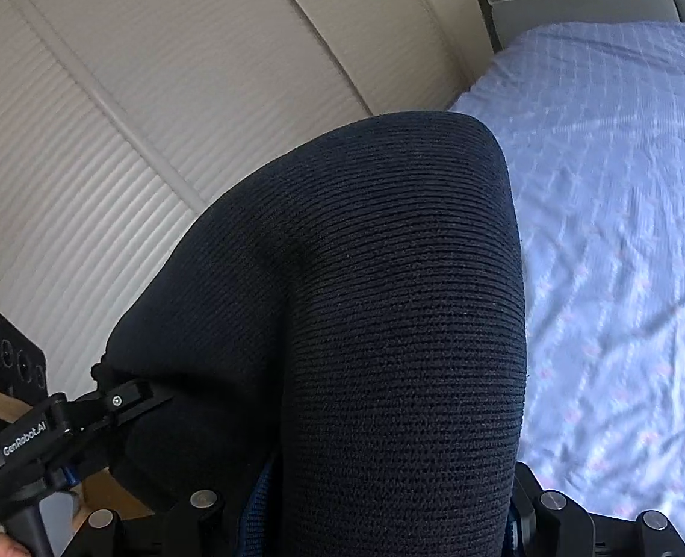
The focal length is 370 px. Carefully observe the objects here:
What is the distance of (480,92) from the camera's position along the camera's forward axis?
1.133m

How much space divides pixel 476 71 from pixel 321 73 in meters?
1.132

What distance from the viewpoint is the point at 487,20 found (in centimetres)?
144.2

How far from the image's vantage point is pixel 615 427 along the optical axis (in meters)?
0.311

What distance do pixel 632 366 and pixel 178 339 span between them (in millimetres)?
467

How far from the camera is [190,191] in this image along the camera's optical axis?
4.082ft

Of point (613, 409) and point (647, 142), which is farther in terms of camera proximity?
point (647, 142)

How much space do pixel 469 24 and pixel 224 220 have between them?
7.817 ft

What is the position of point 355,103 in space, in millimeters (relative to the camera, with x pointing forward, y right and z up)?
(1644, 45, 840)

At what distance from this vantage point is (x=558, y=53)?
3.262 feet

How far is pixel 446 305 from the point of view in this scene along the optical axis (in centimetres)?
7.9

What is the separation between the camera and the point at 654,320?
0.350 meters

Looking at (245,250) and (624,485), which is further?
(624,485)

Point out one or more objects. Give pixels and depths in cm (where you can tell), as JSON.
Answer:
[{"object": "slatted wardrobe", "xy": [89, 112]}, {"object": "pants", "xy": [390, 371], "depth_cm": 7.7}]

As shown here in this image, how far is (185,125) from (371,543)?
140.1 cm

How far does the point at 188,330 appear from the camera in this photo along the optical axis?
122 millimetres

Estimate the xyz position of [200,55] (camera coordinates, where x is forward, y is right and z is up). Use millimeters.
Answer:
(1153, -550, 856)

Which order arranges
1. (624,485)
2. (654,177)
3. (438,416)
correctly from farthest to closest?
(654,177)
(624,485)
(438,416)
